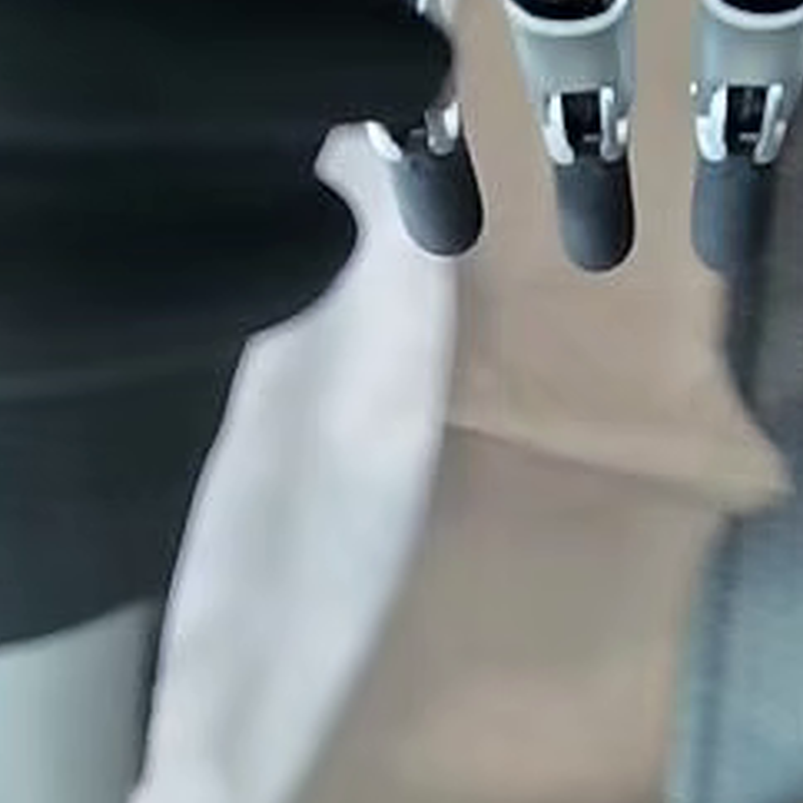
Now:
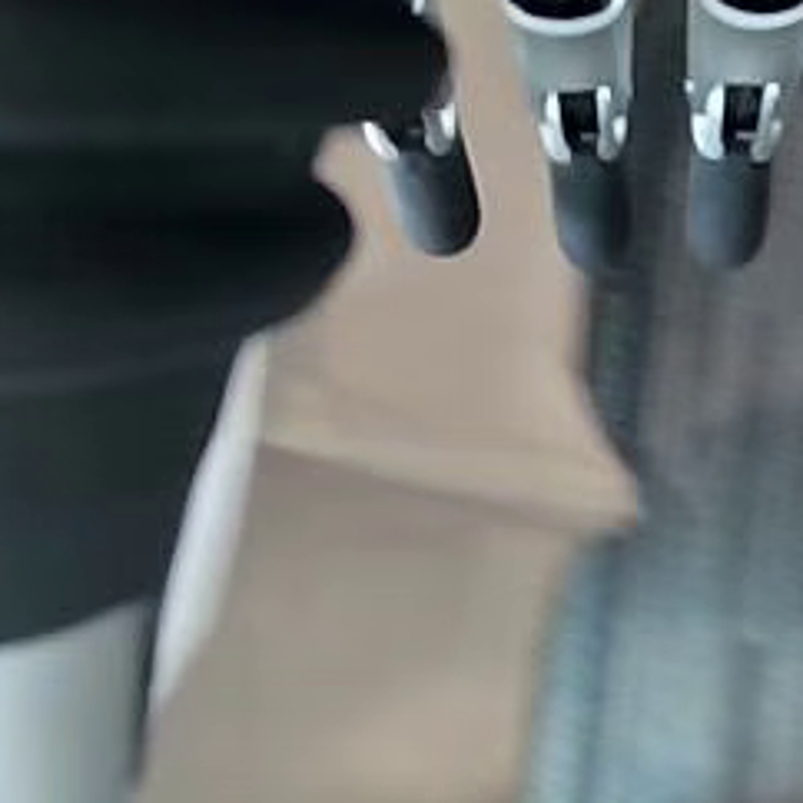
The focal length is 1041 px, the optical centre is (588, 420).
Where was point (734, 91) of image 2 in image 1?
on the gripper
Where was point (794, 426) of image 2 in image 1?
out of view
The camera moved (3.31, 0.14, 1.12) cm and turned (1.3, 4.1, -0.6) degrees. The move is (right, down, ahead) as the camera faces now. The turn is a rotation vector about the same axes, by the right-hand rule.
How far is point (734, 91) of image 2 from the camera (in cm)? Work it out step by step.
Same point in image 1: it moves with the camera, so can't triangulate
Estimated depth ≈ 14.8 cm
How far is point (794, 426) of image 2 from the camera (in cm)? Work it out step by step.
Same point in image 1: out of view, so can't triangulate
Estimated depth ≈ 71.3 cm
